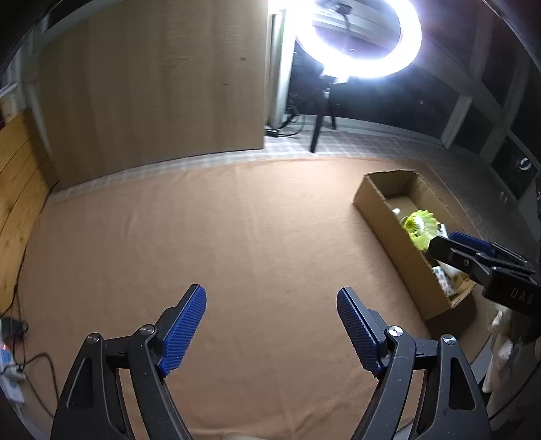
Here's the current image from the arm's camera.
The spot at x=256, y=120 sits 15.3 in from the camera.
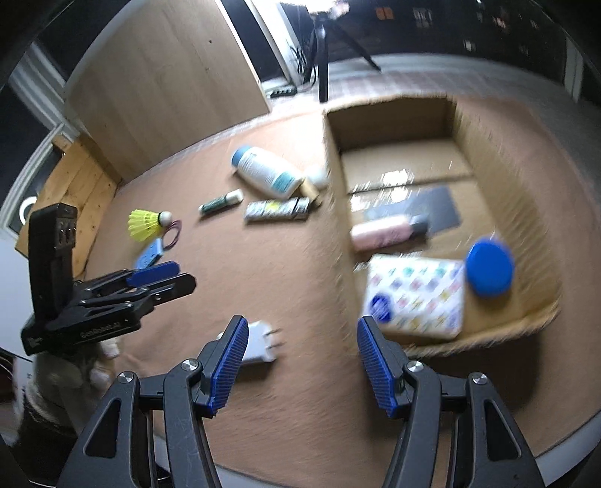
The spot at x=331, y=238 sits 9.0 in from the camera.
